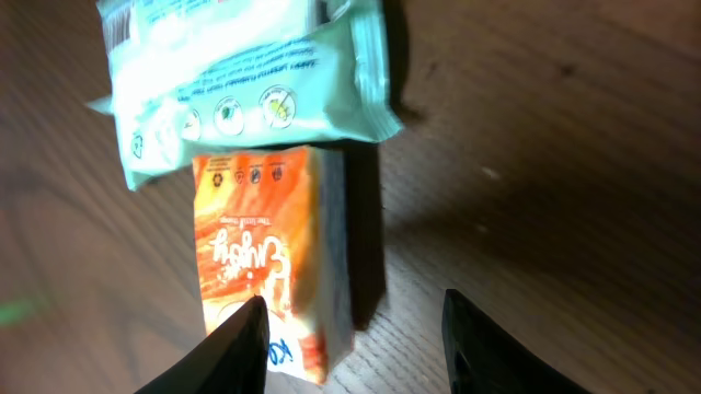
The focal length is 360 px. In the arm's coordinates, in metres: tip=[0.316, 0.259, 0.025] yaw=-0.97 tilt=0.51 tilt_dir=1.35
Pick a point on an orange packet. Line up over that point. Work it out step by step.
Orange packet: pixel (268, 198)
Where the gripper would land: (382, 286)
Offset right in the picture ≈ -0.027 m
Offset up in the picture ≈ 0.033 m
Picture right, in the arm's axes = (cos(yaw), sin(yaw)) = (cos(-0.97), sin(-0.97)) = (0.565, -0.825)
Picture up, in the arm's axes = (-sin(yaw), cos(yaw)) = (0.825, 0.565)
Move = offset right × picture right + offset up × picture up = -0.027 × (0.565, -0.825) + 0.033 × (0.825, 0.565) = (0.012, 0.041) m
Target = tip + move = (0.316, 0.259) + (0.012, 0.041) = (0.328, 0.300) m
Distance to move = √(0.012² + 0.041²) = 0.043 m
Lined up before moving (within 0.02 m)? 0.043 ≥ 0.02, so no
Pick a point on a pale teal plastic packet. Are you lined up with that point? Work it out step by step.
Pale teal plastic packet: pixel (242, 76)
Where the gripper would land: (382, 286)
Offset right in the picture ≈ -0.038 m
Offset up in the picture ≈ 0.071 m
Picture right, in the arm's axes = (cos(yaw), sin(yaw)) = (cos(-0.97), sin(-0.97)) = (0.565, -0.825)
Picture up, in the arm's axes = (-sin(yaw), cos(yaw)) = (0.825, 0.565)
Move = offset right × picture right + offset up × picture up = -0.038 × (0.565, -0.825) + 0.071 × (0.825, 0.565) = (0.037, 0.071) m
Target = tip + move = (0.316, 0.259) + (0.037, 0.071) = (0.353, 0.330) m
Distance to move = √(0.037² + 0.071²) = 0.080 m
Lined up (within 0.02 m)? 0.080 ≥ 0.02, so no
